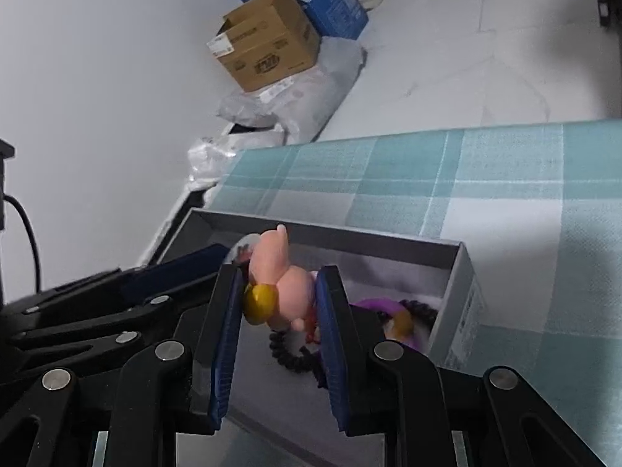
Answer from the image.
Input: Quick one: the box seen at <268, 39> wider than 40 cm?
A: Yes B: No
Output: B
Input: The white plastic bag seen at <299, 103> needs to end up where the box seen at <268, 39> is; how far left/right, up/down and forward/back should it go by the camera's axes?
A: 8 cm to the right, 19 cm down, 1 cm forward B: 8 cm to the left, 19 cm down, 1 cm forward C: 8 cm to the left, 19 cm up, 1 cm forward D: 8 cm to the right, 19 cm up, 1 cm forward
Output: C
